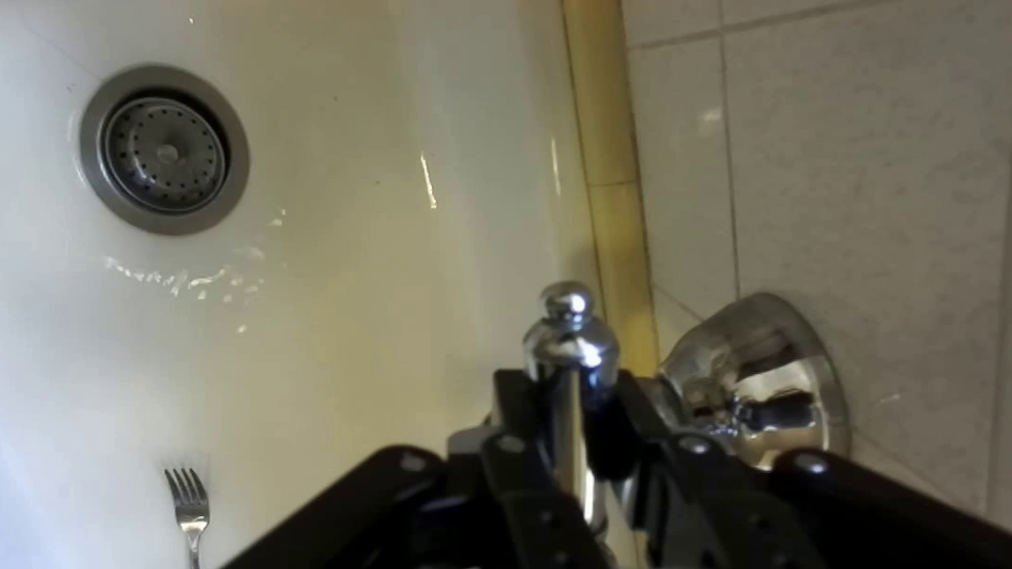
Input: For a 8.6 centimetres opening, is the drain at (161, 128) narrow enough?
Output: no
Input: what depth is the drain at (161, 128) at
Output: about 50 centimetres
